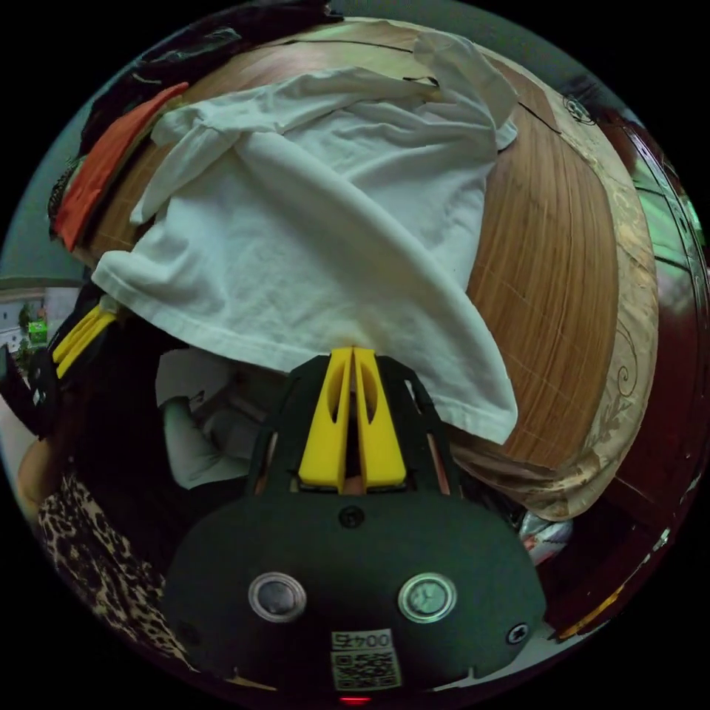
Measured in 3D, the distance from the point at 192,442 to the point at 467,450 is 603 millimeters.
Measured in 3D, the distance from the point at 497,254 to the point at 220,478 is 702 millimeters.
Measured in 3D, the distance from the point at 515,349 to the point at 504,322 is 43 millimeters.
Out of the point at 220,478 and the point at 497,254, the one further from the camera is the point at 220,478.
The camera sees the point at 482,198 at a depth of 212 millimeters.
